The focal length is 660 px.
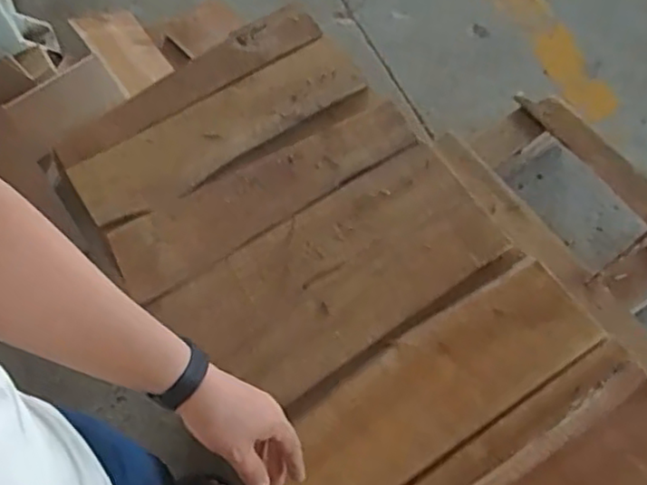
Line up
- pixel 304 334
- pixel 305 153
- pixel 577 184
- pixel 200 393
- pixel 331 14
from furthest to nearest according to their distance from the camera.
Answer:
pixel 331 14 → pixel 577 184 → pixel 305 153 → pixel 304 334 → pixel 200 393

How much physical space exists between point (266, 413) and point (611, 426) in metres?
0.502

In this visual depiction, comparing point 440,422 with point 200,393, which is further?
point 440,422

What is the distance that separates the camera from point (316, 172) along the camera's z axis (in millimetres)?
1054

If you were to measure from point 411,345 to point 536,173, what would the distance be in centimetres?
88.4

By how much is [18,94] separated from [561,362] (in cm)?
141.5

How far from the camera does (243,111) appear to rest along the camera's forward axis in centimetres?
114.7

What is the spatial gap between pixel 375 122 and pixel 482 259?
0.284m

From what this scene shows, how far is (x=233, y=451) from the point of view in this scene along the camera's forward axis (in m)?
0.542

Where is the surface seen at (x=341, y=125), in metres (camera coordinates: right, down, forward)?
(0.028, -0.188, 1.090)

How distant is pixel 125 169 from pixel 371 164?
402 millimetres

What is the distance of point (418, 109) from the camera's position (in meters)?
1.789

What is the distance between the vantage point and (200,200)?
103.0 centimetres

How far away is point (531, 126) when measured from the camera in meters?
1.616

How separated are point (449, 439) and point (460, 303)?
0.635 feet

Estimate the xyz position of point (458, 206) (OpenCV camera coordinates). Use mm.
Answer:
(202, -53, 1005)

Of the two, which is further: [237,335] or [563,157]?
[563,157]

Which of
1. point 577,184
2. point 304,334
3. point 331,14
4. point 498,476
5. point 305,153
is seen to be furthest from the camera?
point 331,14

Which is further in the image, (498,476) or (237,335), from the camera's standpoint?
(237,335)

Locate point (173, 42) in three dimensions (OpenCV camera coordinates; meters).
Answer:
(-0.426, -0.566, 1.925)

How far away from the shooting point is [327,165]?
105.7 cm

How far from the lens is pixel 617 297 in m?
1.363

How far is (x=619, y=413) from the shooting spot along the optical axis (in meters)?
0.840
